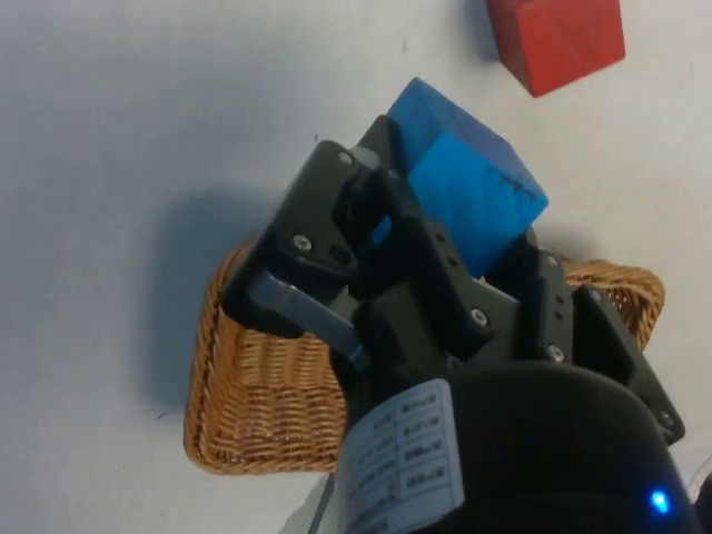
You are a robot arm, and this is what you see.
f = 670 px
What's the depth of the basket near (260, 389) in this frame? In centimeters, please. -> 48.7
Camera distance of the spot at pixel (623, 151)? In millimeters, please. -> 430
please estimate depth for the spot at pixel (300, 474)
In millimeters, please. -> 578
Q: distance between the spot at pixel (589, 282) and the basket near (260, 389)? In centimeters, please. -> 23.6
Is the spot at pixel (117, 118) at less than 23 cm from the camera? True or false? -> false
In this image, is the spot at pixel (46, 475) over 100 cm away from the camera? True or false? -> false
